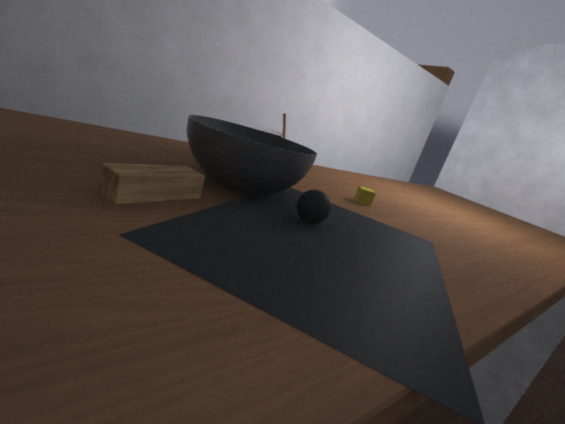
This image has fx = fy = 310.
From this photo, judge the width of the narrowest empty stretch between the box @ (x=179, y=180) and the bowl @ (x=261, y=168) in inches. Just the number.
1
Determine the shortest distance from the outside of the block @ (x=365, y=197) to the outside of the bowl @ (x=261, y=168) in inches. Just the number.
6
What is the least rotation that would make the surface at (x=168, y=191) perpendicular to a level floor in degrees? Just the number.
0
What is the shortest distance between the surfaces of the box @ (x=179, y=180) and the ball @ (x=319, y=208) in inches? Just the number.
4
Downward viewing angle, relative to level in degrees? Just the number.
17
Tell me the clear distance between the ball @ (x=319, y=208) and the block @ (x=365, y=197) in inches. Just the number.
8
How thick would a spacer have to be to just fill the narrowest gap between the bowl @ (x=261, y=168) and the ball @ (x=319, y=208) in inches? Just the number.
1
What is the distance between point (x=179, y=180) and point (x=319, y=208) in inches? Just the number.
6
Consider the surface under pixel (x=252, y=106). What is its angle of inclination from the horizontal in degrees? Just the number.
90
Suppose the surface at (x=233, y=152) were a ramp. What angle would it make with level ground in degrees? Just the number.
80
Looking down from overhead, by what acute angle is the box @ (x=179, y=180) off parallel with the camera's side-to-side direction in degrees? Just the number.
54
